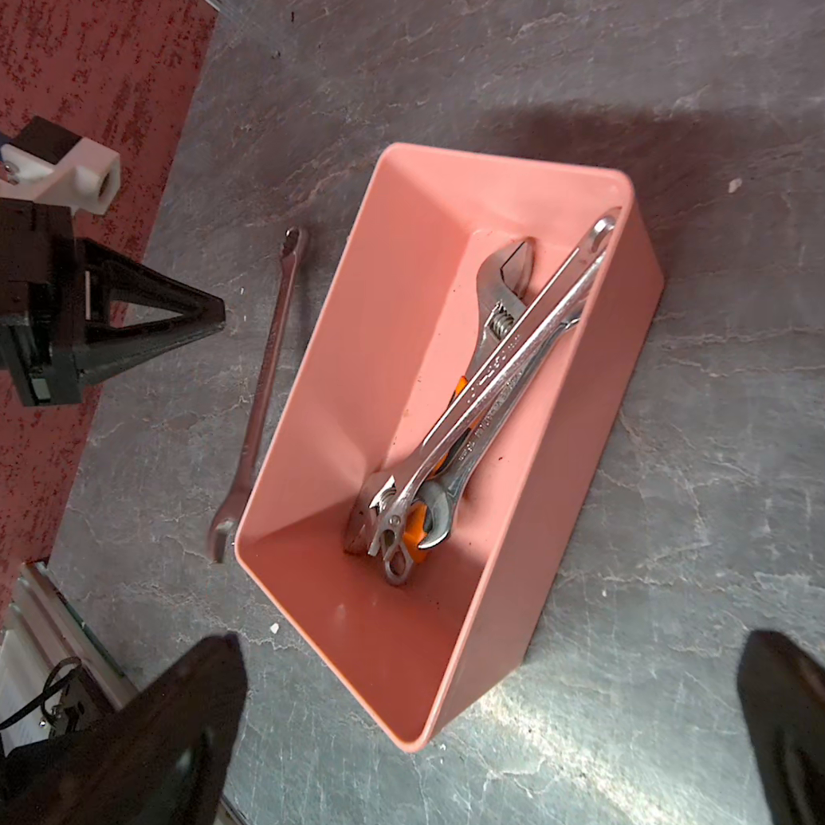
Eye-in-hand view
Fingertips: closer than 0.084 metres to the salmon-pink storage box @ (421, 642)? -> Nope.
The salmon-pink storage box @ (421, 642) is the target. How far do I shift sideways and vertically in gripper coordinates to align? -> Left: 0.034 metres, then down: 0.160 metres.
